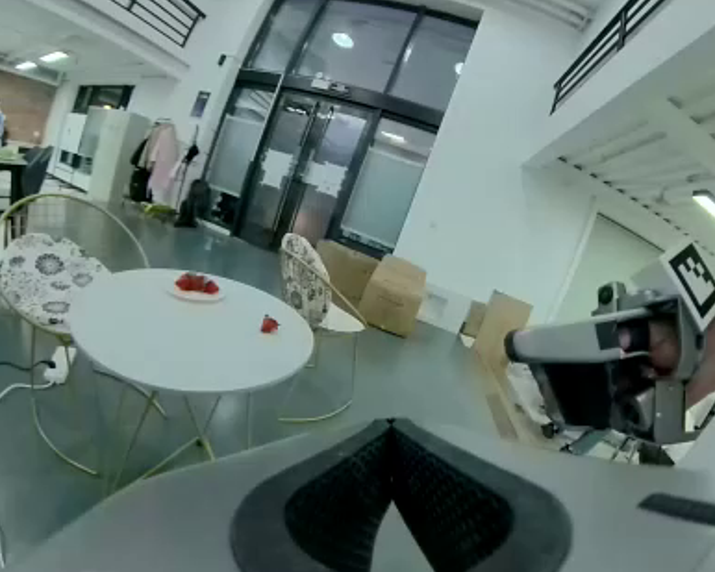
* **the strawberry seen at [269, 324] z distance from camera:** 0.59m
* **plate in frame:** yes
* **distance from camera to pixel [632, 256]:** 2.90m
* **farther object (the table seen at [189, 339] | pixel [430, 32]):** pixel [430, 32]
